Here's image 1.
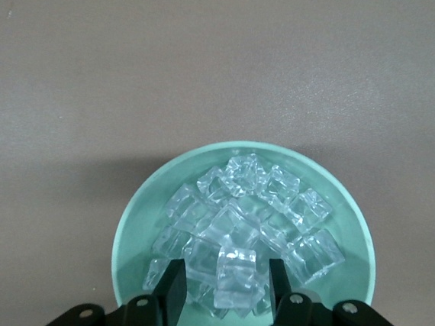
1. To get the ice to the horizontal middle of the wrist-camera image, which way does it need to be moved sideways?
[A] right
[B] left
B
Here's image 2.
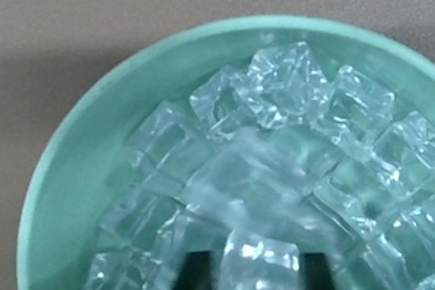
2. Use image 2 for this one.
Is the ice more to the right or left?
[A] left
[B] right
B
